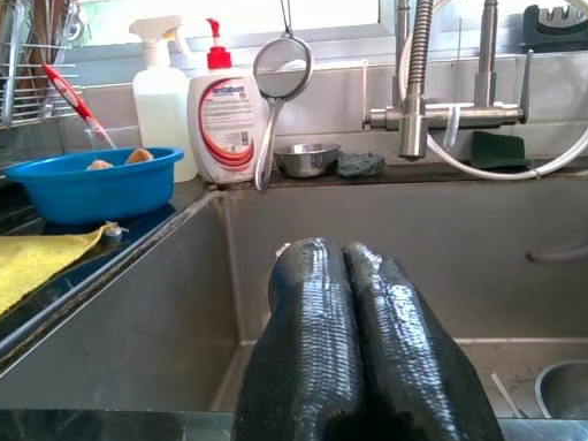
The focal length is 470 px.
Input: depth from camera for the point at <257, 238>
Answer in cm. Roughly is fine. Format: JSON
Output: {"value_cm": 60}
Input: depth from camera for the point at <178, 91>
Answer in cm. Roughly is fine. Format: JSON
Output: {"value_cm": 57}
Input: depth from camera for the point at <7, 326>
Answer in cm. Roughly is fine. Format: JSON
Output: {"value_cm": 25}
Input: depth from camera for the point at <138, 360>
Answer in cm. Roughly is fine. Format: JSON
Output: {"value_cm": 35}
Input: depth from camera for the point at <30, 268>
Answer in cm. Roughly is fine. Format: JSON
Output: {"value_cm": 33}
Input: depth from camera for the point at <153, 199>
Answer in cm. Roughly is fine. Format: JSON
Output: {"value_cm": 46}
